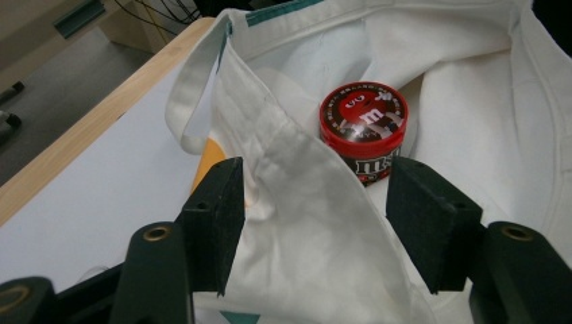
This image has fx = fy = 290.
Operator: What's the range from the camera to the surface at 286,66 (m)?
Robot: 0.275 m
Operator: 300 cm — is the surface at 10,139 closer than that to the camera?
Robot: yes
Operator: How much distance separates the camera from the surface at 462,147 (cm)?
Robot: 22.4 cm
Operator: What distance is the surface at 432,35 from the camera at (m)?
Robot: 0.269 m
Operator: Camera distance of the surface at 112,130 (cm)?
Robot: 37.4 cm
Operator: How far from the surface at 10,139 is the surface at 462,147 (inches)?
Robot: 75.5 in
